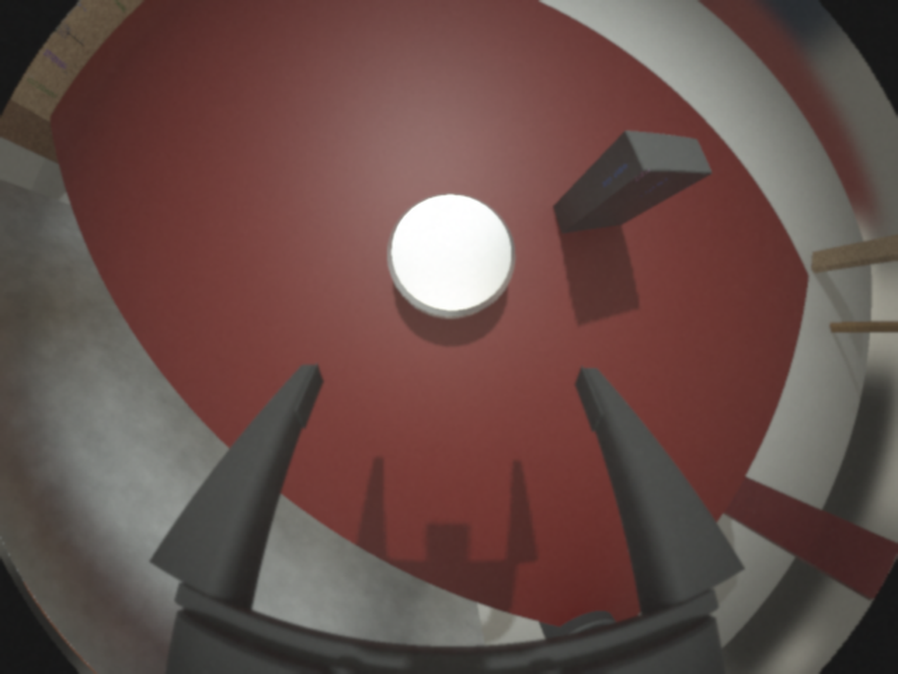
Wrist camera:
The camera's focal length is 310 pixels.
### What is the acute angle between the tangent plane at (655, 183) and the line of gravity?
0°

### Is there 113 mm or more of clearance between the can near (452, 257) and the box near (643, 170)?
No

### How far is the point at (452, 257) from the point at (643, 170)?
125 mm

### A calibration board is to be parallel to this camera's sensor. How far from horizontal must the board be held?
3°

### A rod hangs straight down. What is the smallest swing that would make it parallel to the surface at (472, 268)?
90°

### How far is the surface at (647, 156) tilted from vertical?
89°

